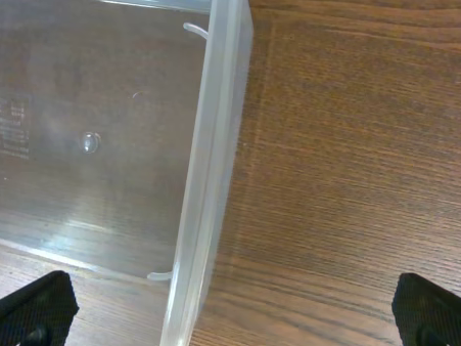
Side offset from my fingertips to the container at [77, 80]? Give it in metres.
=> left 0.09 m
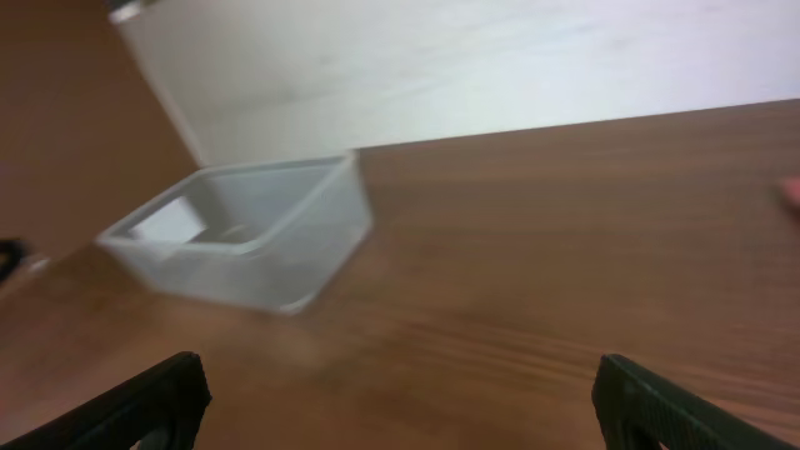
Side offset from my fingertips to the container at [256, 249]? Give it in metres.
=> left 0.12 m
